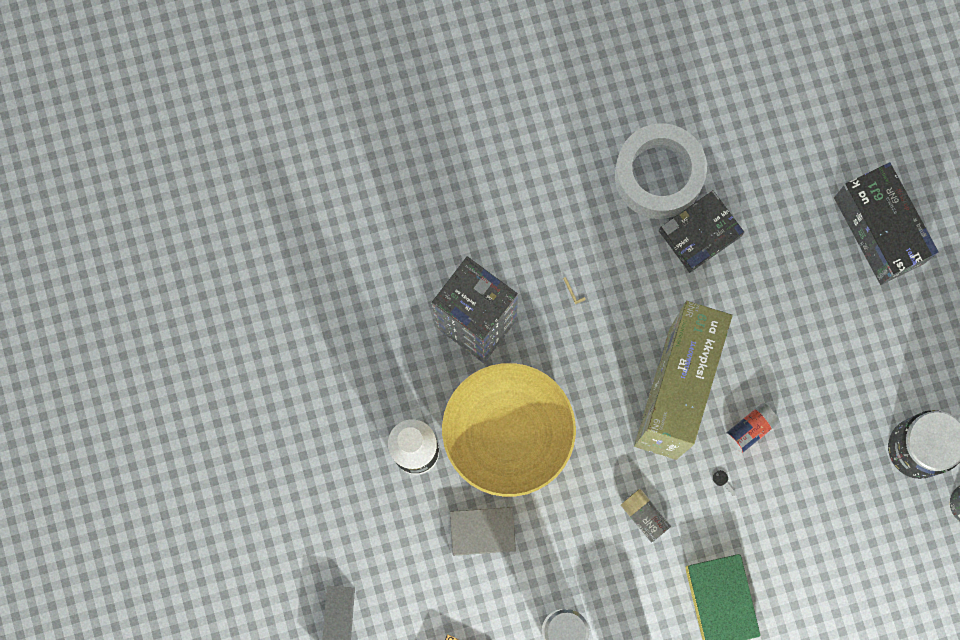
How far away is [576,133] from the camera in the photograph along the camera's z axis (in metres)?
2.330

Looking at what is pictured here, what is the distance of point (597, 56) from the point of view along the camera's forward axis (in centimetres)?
234.6

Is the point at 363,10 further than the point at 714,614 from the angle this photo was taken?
Yes

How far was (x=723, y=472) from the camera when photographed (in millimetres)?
2253

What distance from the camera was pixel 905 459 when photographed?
2.182 metres

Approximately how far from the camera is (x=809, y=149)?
7.620 feet

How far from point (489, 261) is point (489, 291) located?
215 mm

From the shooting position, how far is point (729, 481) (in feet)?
7.398

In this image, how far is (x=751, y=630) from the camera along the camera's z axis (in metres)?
2.187

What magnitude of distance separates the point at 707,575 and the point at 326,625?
1.551 ft

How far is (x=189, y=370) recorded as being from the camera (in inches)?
89.97

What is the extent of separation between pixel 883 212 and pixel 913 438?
0.941 feet

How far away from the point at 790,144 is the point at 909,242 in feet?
0.694

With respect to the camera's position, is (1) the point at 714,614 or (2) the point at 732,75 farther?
(2) the point at 732,75

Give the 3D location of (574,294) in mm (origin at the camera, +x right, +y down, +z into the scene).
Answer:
(121, -33, 2295)

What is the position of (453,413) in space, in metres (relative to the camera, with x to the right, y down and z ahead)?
(-0.033, 0.117, 2.237)
